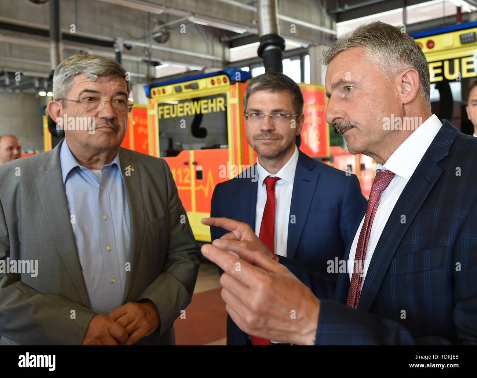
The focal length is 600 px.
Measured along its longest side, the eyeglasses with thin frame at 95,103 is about 17 centimetres.
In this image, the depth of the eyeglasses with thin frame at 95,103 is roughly 141 centimetres.
